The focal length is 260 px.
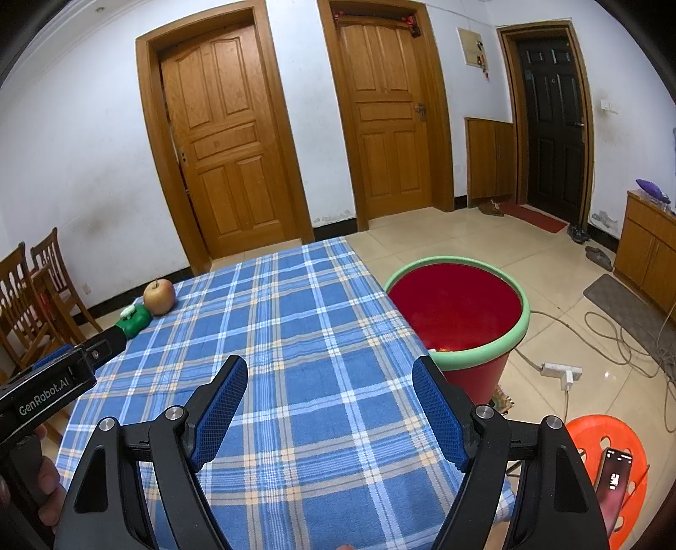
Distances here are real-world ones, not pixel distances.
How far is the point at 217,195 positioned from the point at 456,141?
6.743ft

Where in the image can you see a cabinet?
(651,250)

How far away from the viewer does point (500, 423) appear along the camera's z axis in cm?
6.3

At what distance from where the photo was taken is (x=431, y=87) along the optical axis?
158.5 centimetres

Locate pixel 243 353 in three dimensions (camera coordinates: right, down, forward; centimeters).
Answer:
(-11.3, 8.2, 31.4)

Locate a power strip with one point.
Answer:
(560, 370)

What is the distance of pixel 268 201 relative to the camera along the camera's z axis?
75.59 inches

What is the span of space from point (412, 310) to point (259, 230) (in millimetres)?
1791

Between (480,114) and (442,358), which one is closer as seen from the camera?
(442,358)

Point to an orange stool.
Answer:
[635, 451]

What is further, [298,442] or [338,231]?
[338,231]

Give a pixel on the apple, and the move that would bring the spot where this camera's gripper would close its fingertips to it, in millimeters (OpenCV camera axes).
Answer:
[159,296], offset (-322, -23, 280)

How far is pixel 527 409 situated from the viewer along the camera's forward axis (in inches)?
23.75

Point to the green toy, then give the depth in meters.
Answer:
(134,320), 0.388 meters

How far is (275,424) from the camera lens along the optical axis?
222mm

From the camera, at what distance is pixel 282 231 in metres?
2.06

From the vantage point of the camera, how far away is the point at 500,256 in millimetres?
1400

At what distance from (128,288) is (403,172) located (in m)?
2.56

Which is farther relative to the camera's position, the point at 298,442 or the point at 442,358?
the point at 442,358

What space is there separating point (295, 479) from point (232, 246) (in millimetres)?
2106

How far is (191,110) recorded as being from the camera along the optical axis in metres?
1.41

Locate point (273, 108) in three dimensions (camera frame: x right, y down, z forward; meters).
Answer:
(-0.399, -1.224, 1.431)
